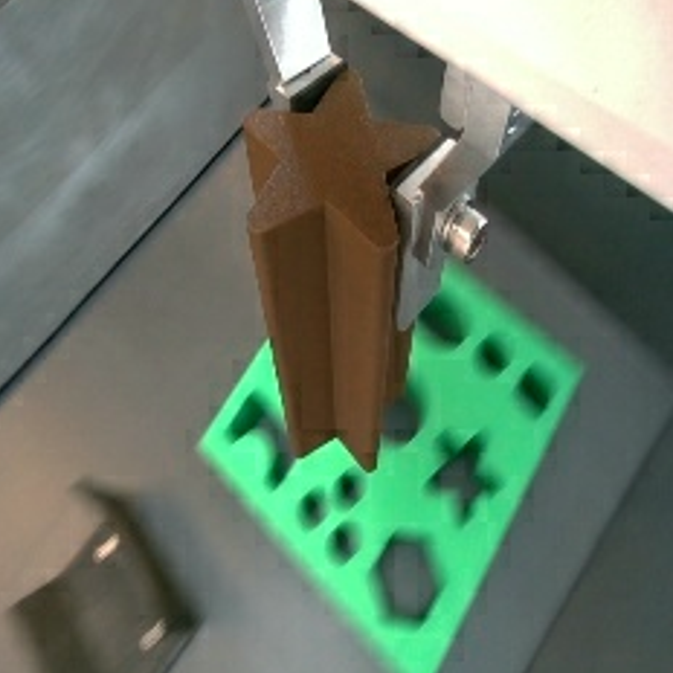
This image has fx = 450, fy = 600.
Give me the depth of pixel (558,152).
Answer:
About 39.2 centimetres
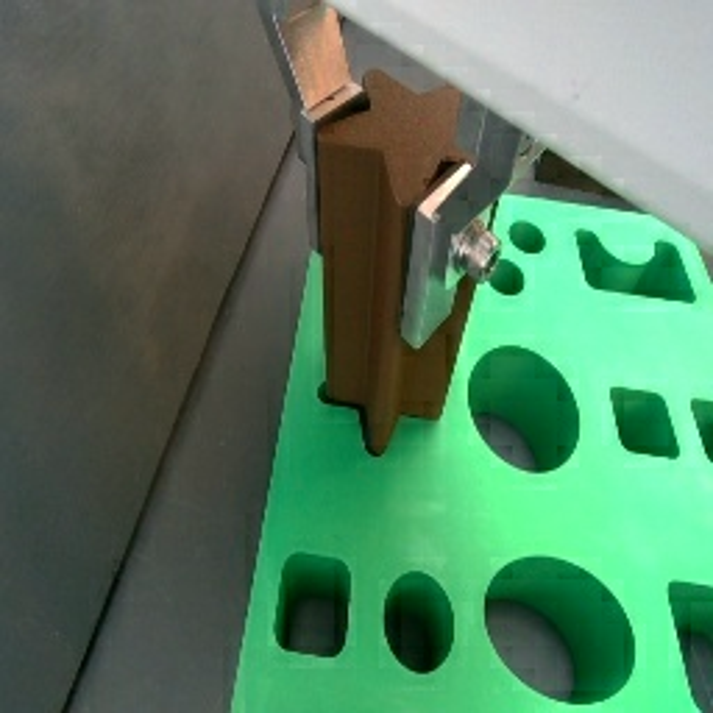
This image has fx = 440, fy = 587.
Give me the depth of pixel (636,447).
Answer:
About 22.6 centimetres
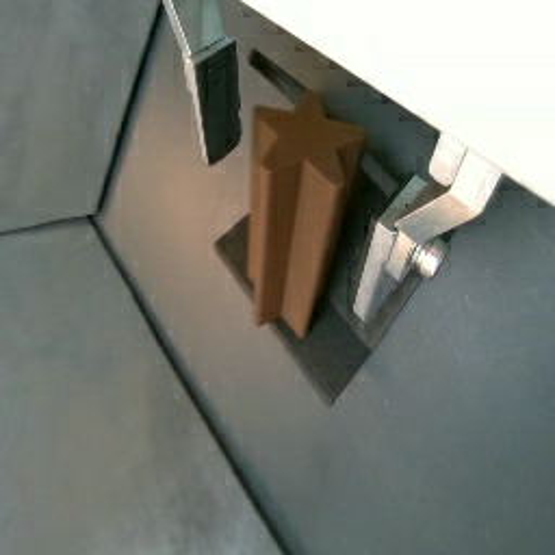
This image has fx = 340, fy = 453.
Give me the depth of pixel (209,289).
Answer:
About 30.7 centimetres
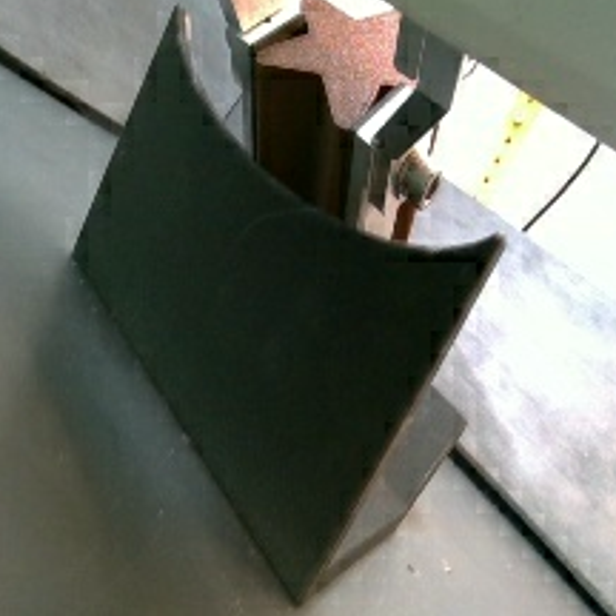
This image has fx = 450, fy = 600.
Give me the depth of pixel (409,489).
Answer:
About 17.1 centimetres
